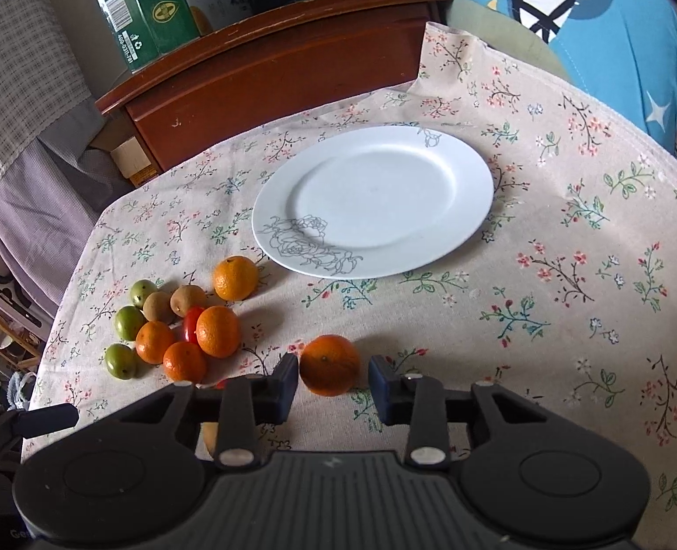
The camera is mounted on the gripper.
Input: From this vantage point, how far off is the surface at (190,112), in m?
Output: 0.373 metres
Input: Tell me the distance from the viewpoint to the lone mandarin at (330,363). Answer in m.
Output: 0.156 metres
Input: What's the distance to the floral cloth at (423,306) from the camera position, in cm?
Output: 19.3 centimetres
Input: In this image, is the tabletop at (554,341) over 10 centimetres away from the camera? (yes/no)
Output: yes
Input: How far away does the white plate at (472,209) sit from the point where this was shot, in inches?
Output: 8.6 inches
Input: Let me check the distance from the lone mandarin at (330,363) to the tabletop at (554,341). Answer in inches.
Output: 5.0 inches
